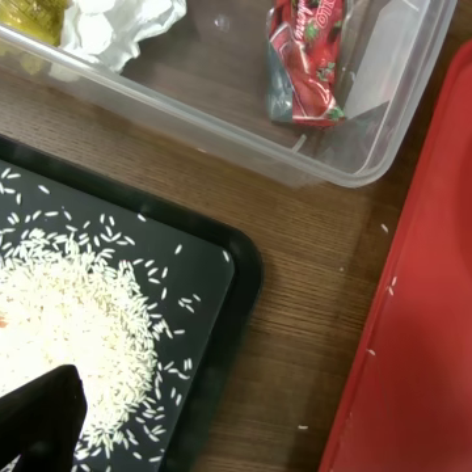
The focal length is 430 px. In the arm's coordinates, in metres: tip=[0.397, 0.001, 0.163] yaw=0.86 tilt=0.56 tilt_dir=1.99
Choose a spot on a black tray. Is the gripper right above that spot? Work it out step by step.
Black tray: at (235, 279)
Spot straight below the gripper: (219, 303)
Offset right in the picture: about 0.010 m
Offset up in the picture: about 0.015 m
Picture right, in the arm's axes = (cos(yaw), sin(yaw)) = (cos(0.86), sin(0.86)) = (0.652, 0.758)
Picture up, in the arm's axes = (-sin(yaw), cos(yaw)) = (-0.758, 0.652)
Move = offset right * picture right + offset up * picture up = 0.010 * (0.652, 0.758) + 0.015 * (-0.758, 0.652) = (-0.005, 0.017) m
Goal = tip + move = (0.397, 0.001) + (-0.005, 0.017) = (0.392, 0.018) m
Length of the move = sqrt((-0.005)^2 + 0.017^2) = 0.018 m
Lined up (within 0.02 m)? 0.018 < 0.02, so yes
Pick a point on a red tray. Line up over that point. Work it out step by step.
Red tray: at (451, 327)
Spot straight below the gripper: (219, 303)
Offset right in the picture: about 0.164 m
Offset up in the picture: about -0.021 m
Picture right, in the arm's axes = (cos(yaw), sin(yaw)) = (cos(0.86), sin(0.86)) = (0.652, 0.758)
Picture up, in the arm's axes = (-sin(yaw), cos(yaw)) = (-0.758, 0.652)
Move = offset right * picture right + offset up * picture up = 0.164 * (0.652, 0.758) + (-0.021) * (-0.758, 0.652) = (0.123, 0.111) m
Goal = tip + move = (0.397, 0.001) + (0.123, 0.111) = (0.520, 0.112) m
Length of the move = sqrt(0.123^2 + 0.111^2) = 0.166 m
Lined up already (within 0.02 m)? 0.166 >= 0.02, so no
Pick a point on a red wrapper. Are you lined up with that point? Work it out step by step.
Red wrapper: at (306, 20)
Spot straight below the gripper: (219, 303)
Offset right in the picture: about 0.045 m
Offset up in the picture: about 0.168 m
Picture right, in the arm's axes = (cos(yaw), sin(yaw)) = (cos(0.86), sin(0.86)) = (0.652, 0.758)
Picture up, in the arm's axes = (-sin(yaw), cos(yaw)) = (-0.758, 0.652)
Move = offset right * picture right + offset up * picture up = 0.045 * (0.652, 0.758) + 0.168 * (-0.758, 0.652) = (-0.098, 0.144) m
Goal = tip + move = (0.397, 0.001) + (-0.098, 0.144) = (0.299, 0.145) m
Length of the move = sqrt((-0.098)^2 + 0.144^2) = 0.174 m
Lined up (within 0.02 m)? 0.174 >= 0.02, so no
